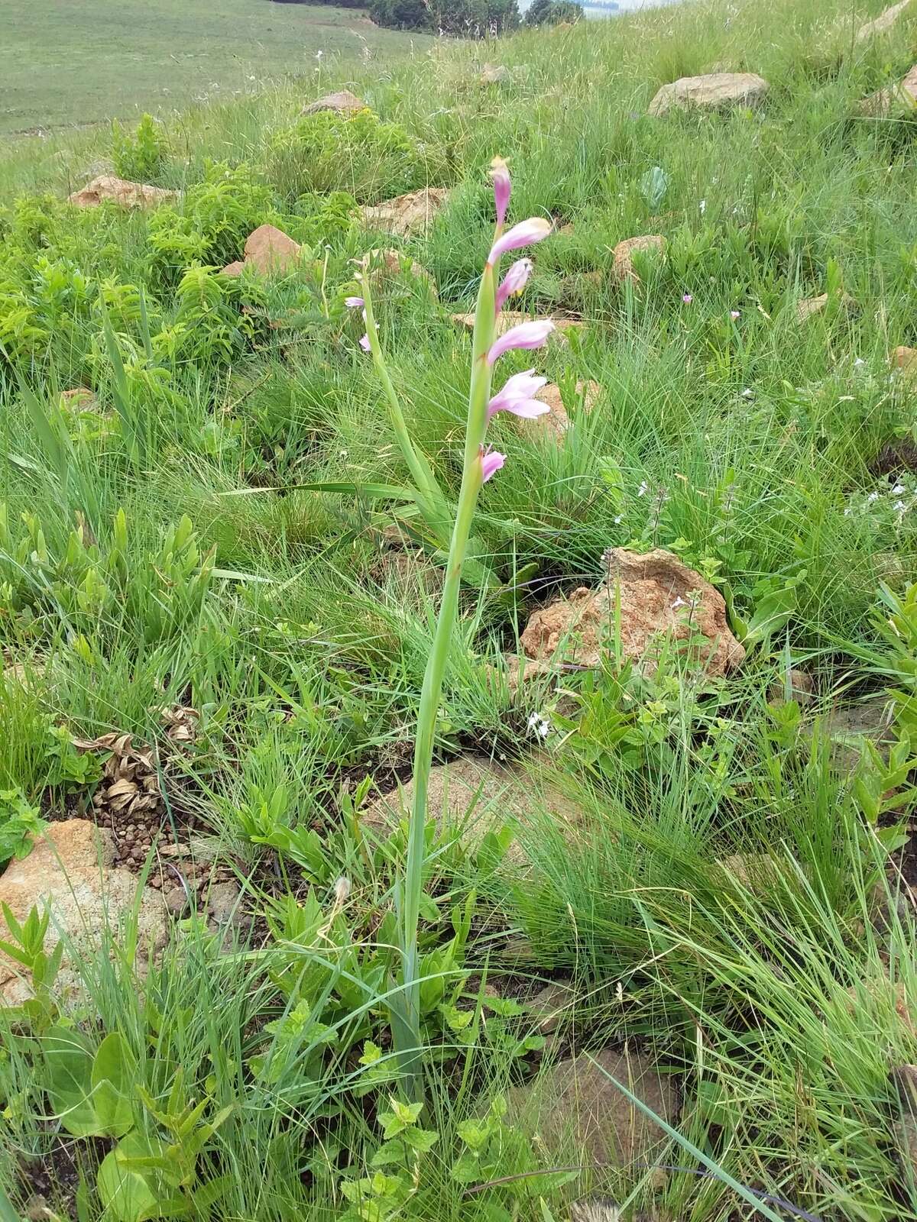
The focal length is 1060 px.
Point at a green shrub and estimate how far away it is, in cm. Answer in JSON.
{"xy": [346, 156], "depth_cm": 341.0}
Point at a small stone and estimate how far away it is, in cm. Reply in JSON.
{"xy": [598, 1106], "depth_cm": 100.8}
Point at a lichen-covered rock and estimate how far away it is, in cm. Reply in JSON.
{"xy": [639, 611], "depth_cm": 147.9}
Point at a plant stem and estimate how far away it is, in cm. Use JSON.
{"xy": [435, 692], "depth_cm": 82.1}
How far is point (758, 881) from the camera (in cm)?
109.9
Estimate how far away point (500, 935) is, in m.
1.125
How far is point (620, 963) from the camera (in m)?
1.097
